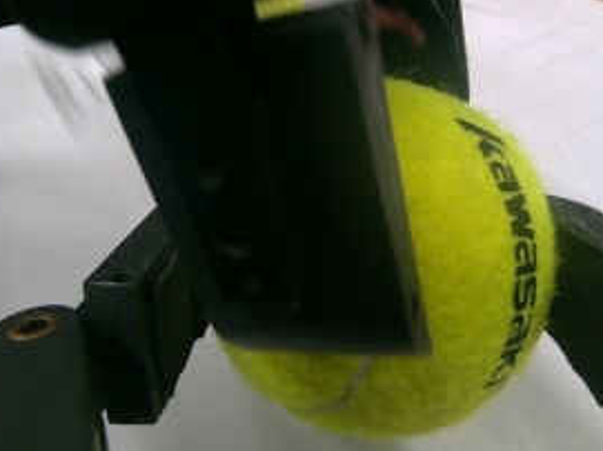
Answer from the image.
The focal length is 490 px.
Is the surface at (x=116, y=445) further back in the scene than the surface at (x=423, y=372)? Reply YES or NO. YES
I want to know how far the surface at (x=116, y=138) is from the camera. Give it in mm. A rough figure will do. 257 millimetres
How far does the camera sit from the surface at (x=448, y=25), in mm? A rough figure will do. 123 millimetres
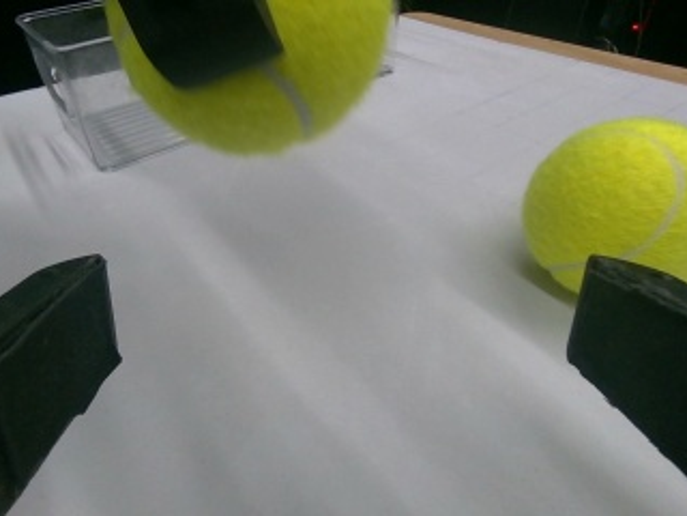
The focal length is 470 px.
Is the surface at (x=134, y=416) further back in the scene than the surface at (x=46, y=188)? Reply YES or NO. NO
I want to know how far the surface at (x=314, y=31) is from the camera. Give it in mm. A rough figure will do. 91 millimetres
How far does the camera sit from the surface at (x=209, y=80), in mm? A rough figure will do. 90 millimetres
